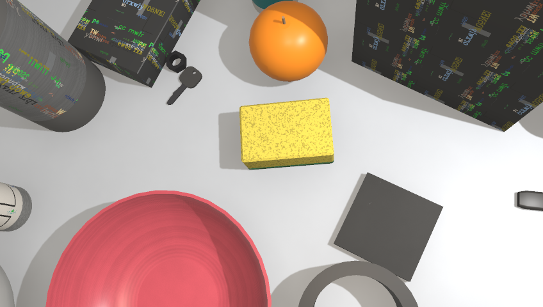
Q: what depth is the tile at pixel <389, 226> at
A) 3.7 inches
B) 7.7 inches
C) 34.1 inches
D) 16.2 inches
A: D
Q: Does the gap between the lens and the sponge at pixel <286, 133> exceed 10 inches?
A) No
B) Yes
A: B
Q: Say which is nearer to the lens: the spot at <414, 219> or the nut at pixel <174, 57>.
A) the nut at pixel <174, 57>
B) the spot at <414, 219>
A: B
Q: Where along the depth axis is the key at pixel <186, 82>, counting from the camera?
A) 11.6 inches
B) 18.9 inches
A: B
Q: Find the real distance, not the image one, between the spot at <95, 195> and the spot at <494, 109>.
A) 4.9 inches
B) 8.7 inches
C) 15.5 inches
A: C
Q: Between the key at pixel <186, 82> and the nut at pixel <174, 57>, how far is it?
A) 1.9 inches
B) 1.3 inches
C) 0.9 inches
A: B
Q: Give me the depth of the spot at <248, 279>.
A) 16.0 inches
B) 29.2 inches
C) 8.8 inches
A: A
